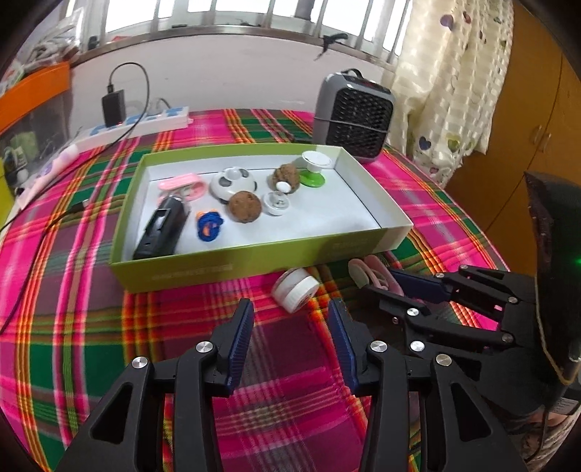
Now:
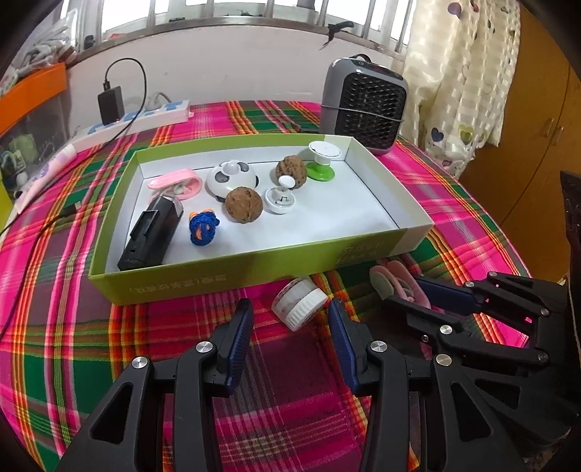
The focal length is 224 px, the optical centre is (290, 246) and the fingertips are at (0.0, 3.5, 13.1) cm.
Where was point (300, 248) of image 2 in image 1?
[295, 242]
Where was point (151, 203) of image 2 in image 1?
[162, 203]
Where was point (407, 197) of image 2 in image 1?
[390, 201]
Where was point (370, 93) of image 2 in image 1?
[359, 107]
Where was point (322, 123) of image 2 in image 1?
[314, 134]
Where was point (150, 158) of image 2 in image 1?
[157, 161]
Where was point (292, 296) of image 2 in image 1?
[289, 282]
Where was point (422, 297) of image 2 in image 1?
[396, 286]
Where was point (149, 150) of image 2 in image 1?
[157, 155]
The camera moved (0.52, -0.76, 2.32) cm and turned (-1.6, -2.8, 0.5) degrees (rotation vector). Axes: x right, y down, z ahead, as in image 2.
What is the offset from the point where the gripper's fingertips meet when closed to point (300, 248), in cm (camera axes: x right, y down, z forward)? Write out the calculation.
Same point in image 1: (295, 242)
Lens distortion: small
Without the rotation = (295, 242) rotated by (1.6, 2.8, -0.5) degrees = (306, 236)
Parallax in y = 236 − 248 = -12 px
Pixels from centre = 236 − 246 = -10 px
Depth = (focal length × move down − pixels from centre × move ahead) ÷ parallax = (224 × (-0.76) − (-10) × 2.32) ÷ (-12) = (-170.24 − (-23.2)) ÷ (-12) = -147.04 ÷ (-12) = 12.3 cm
Right of the camera = (x − centre x) × depth ÷ focal length = (300 − 290) × 12.3 ÷ 224 = 0.5 cm
Down from the camera = (y − centre y) × depth ÷ focal length = (248 − 246) × 12.3 ÷ 224 = 0.1 cm
Offset = (right, down, depth) − fingertips = (0.5, 0.1, 12.3) − (0.0, 3.5, 13.1) = (0.5, -3.4, -0.8) cm
Between the fingers? no
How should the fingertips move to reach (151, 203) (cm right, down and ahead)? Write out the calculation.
Same point in image 1: (162, 203)
Lens distortion: too large to triangulate
Depth by eye ≈ 14.1 cm
Right of the camera ≈ -10.3 cm
Down from the camera ≈ -3.2 cm
Offset = (right, down, depth) − fingertips = (-10.3, -3.2, 14.1) − (0.0, 3.5, 13.1) = (-10.3, -6.7, 1.0) cm
Between the fingers? no
